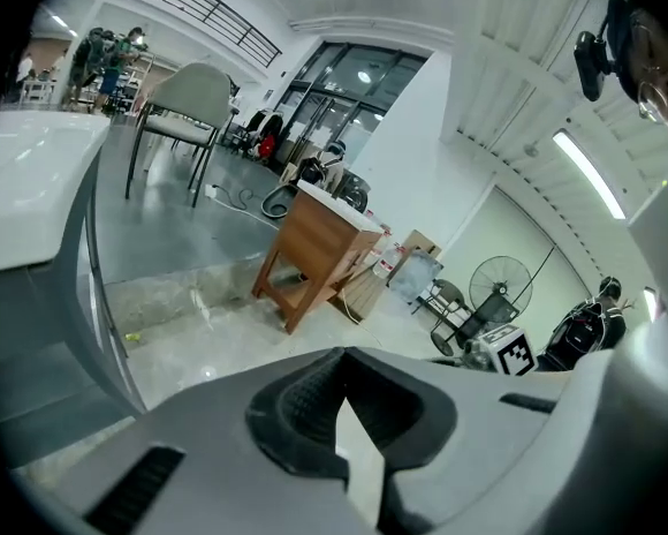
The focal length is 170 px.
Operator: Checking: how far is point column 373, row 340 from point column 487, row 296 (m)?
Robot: ~1.70 m.
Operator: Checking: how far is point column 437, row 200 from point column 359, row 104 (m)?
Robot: ~2.96 m.
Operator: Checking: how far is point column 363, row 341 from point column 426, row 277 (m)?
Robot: ~1.78 m.
